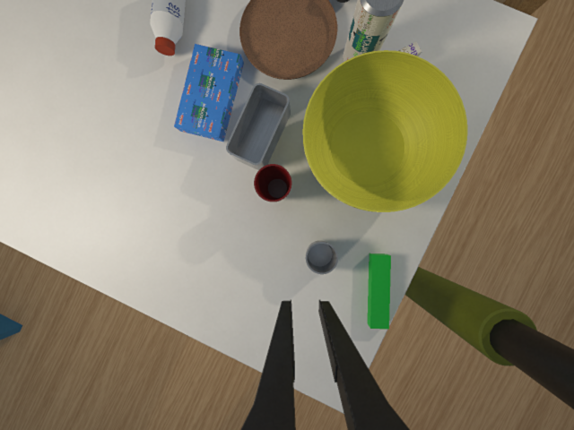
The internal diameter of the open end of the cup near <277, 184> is 2 inches.
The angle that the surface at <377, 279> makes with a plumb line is 90 deg.
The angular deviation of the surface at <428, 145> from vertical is 38 deg.
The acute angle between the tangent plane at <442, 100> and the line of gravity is 11 deg.
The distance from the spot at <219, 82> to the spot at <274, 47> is 4 inches.
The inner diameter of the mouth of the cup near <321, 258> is 2 inches.
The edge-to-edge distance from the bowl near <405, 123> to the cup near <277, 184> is 1 inch.
